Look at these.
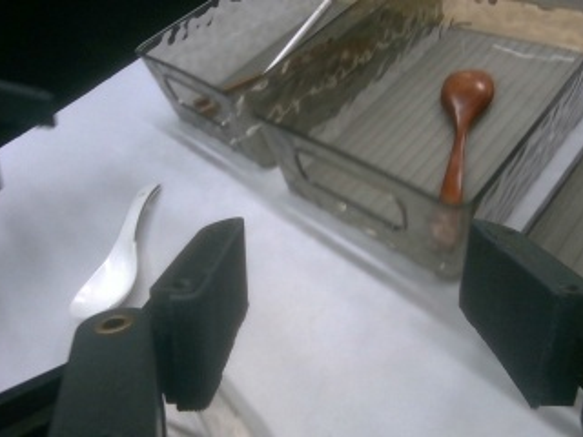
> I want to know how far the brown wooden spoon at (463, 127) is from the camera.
Roughly 28.9 cm from the viewpoint.
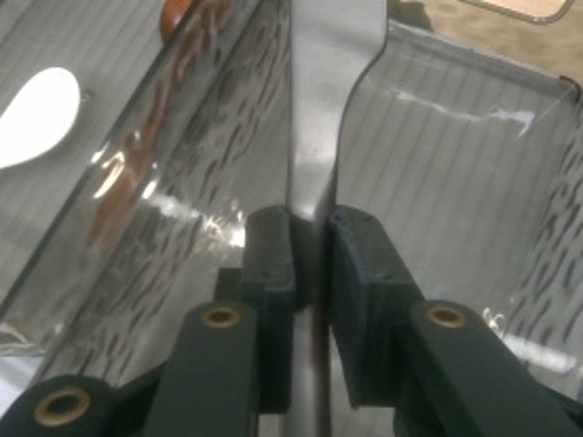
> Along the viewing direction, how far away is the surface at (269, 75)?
The camera is 24.0 cm from the surface at (269, 75).
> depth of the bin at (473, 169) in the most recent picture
Roughly 23.8 cm.
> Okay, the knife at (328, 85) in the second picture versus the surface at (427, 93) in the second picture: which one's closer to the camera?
It looks like the knife at (328, 85) in the second picture is nearer.
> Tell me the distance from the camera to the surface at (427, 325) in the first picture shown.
Estimated at 22.1 cm.
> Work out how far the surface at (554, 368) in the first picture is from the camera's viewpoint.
It's about 6.8 cm away.
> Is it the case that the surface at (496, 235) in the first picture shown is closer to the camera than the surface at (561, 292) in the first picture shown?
No.
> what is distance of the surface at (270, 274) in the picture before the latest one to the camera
It's roughly 27.2 cm from the lens.
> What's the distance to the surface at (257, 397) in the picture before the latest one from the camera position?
Maybe 22.5 cm.
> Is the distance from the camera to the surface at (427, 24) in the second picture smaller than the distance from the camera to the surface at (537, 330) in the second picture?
No.
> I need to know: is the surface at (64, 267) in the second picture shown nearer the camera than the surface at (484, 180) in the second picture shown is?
Yes.
